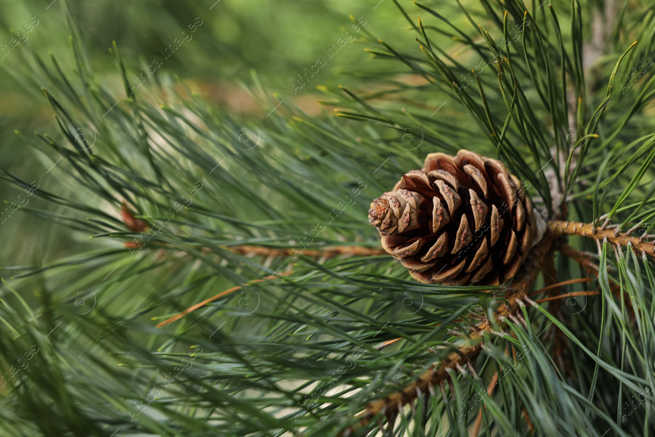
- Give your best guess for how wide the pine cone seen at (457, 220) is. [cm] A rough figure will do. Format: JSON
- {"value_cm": 5}
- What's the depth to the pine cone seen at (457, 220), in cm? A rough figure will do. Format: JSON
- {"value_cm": 21}
